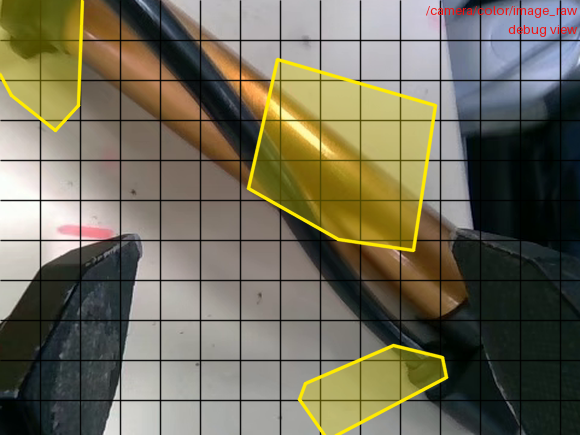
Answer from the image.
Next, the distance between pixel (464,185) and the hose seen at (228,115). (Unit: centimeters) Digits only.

11.2

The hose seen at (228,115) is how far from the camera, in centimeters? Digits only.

8.8

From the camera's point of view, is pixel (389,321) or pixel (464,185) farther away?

pixel (464,185)

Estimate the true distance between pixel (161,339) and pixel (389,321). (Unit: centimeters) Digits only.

6.1

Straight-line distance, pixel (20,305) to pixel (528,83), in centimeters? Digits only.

36.2

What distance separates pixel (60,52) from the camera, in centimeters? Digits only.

12.9

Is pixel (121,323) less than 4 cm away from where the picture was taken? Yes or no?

No

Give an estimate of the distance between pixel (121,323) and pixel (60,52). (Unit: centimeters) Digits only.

8.6

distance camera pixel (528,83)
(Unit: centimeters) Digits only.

34.2

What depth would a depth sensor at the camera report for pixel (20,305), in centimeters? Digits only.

6.4

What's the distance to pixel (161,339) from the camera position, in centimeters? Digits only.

11.7

